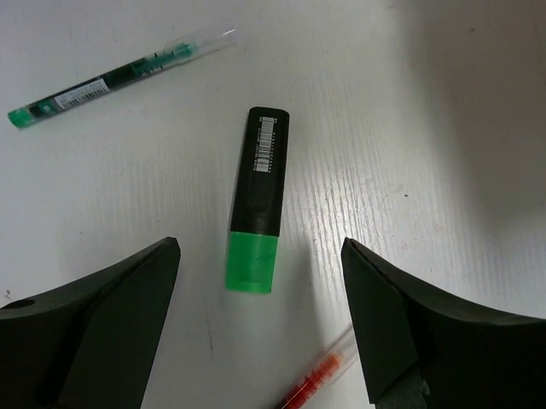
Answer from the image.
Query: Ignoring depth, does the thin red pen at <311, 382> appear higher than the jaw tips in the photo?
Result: No.
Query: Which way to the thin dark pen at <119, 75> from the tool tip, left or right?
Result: For the thin dark pen at <119, 75>, it's left.
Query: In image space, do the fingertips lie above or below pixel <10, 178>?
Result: The fingertips appear below pixel <10, 178> in the picture.
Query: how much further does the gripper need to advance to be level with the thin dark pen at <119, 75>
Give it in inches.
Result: Something like 4.0 in.
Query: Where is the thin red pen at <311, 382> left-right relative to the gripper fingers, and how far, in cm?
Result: Maybe 2.8 cm right.
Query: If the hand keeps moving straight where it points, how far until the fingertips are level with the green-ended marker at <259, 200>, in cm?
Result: About 3.7 cm, forward only.
